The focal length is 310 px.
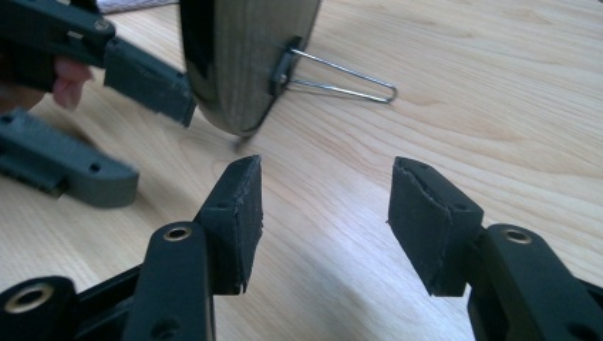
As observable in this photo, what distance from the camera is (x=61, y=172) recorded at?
9.5 centimetres

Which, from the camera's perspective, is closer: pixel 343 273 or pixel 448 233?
pixel 448 233

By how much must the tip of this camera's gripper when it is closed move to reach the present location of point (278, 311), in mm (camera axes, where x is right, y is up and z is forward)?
(-18, -51, 13)

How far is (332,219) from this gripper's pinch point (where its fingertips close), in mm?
42

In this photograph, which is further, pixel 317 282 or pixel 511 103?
pixel 511 103

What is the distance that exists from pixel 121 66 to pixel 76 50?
2.0 centimetres

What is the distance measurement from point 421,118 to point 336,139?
5.7cm

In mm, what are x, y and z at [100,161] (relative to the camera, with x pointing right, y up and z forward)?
(-63, 3, 97)

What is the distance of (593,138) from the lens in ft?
0.593

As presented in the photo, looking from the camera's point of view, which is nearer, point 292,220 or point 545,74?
point 292,220

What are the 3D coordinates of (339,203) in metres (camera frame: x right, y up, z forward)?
(0.019, -0.017, 0.156)

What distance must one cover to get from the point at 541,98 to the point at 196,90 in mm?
217

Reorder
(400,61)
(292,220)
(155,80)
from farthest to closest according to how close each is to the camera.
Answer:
1. (400,61)
2. (292,220)
3. (155,80)

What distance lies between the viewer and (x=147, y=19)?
27.9cm

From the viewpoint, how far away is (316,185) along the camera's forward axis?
163 millimetres

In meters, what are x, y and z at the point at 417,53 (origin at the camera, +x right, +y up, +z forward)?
(0.090, 0.091, 0.238)

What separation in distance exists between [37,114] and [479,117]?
0.939 feet

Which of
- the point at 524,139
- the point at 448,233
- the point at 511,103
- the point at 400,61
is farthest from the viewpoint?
the point at 400,61

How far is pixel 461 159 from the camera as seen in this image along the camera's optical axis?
0.565 ft

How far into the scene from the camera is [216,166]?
0.172m

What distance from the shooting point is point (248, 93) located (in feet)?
0.488

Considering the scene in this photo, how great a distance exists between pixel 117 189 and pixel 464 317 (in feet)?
0.450

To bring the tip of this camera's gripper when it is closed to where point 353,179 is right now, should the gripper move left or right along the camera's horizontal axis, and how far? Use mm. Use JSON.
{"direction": "right", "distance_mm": 19}

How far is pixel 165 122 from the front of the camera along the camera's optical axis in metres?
0.194

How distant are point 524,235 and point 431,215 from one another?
0.73 inches

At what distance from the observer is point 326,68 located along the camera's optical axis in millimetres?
227

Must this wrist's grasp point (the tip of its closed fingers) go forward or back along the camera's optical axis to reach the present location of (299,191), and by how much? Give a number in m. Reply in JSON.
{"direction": "forward", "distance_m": 0.049}
